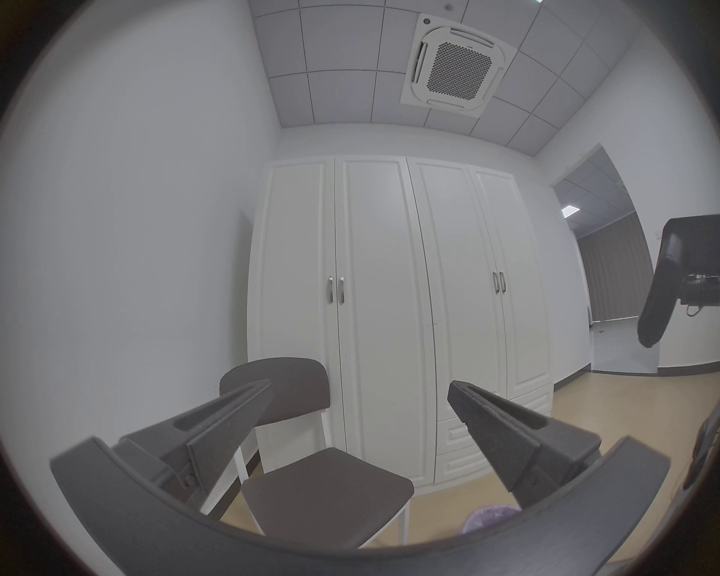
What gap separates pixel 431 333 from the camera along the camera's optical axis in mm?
784

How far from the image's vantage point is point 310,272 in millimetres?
806

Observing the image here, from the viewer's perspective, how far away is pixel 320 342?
0.756 metres

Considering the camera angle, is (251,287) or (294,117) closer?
(251,287)

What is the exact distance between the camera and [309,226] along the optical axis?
0.843 meters

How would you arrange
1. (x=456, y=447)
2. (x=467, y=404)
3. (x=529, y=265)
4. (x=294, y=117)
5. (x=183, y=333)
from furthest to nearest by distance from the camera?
1. (x=294, y=117)
2. (x=529, y=265)
3. (x=456, y=447)
4. (x=183, y=333)
5. (x=467, y=404)

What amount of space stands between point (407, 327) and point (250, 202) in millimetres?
1290

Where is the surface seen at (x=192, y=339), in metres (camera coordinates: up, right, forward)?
(-0.209, -0.690, 0.643)

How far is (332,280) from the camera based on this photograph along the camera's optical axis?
80.3 cm

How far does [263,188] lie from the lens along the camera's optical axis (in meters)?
0.871

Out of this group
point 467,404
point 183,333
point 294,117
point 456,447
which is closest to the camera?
point 467,404

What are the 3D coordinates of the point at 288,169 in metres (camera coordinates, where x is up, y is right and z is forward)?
(0.636, -0.371, 0.900)

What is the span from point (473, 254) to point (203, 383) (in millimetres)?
1388

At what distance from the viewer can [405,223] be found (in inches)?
34.18

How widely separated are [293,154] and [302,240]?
1344mm

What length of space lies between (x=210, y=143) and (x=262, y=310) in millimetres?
884

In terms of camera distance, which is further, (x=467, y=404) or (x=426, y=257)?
(x=426, y=257)

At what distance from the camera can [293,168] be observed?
902 millimetres

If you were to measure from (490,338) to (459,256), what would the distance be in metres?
0.419

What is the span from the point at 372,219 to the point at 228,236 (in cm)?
79.5

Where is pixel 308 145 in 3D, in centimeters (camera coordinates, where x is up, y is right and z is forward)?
(139.6, -48.6, 159.4)

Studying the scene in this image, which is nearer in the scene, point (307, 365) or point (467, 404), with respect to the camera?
point (467, 404)

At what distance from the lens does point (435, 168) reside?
94.3cm
